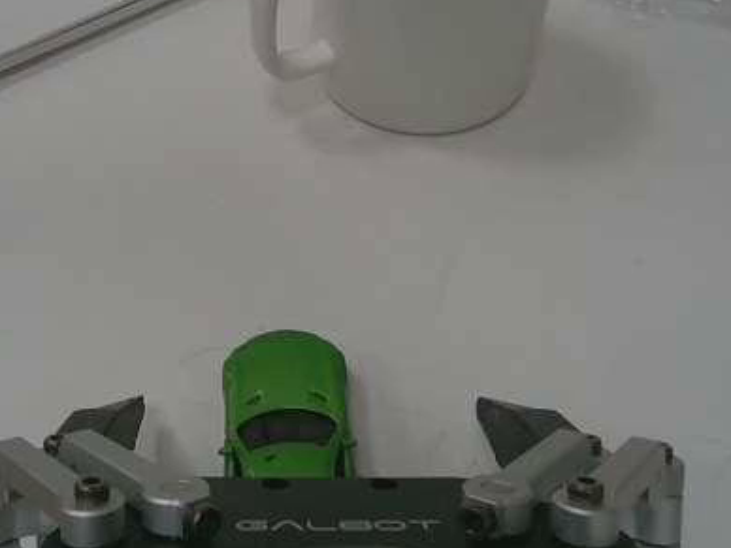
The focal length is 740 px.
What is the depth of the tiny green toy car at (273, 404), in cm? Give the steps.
True size ≈ 3.5 cm
Opposite edges: (225, 404), (347, 404)
Size in the image = 347 − 225 = 122 px
Depth = focal length × true size ÷ size in the image = 740 × 3.5 ÷ 122 = 21.2 cm
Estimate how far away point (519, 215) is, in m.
0.27
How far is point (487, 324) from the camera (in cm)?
24.5
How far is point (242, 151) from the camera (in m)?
0.30
